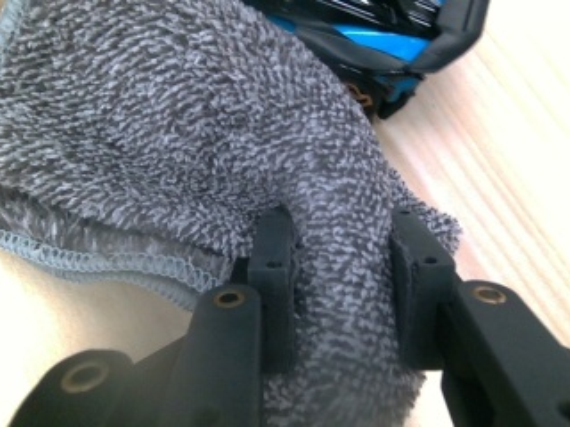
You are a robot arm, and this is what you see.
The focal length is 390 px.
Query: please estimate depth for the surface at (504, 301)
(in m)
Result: Depth: 0.065 meters.
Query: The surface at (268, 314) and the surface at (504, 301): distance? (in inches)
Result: Approximately 1.6 inches.
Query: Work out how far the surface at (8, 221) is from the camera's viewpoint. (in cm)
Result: Roughly 8.9 centimeters.
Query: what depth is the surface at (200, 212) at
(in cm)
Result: About 8.7 centimeters from the camera.
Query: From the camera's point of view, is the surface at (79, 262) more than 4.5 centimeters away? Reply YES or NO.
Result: YES
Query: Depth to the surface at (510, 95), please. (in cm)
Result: Maybe 14.7 centimeters.
